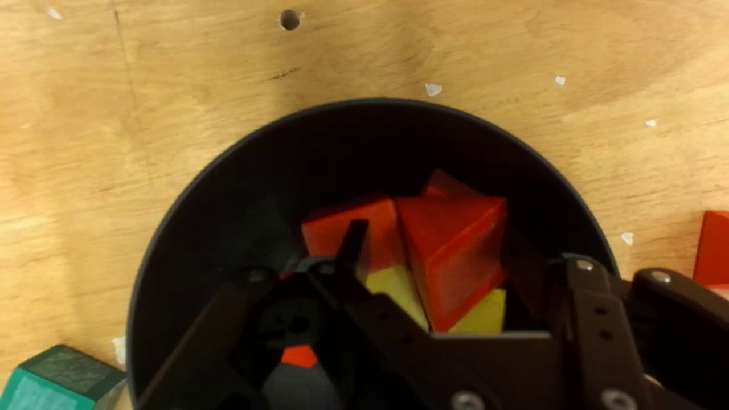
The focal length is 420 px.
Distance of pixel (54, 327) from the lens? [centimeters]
Roughly 20.5 cm.
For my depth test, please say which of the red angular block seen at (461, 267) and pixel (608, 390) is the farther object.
The red angular block seen at (461, 267) is deeper.
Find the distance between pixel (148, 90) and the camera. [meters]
0.201 m, roughly.
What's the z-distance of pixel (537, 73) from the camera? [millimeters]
206 mm from the camera.
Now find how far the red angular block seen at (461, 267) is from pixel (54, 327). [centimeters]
It comes to 19.8 cm.
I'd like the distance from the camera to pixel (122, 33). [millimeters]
Maybe 199 mm.
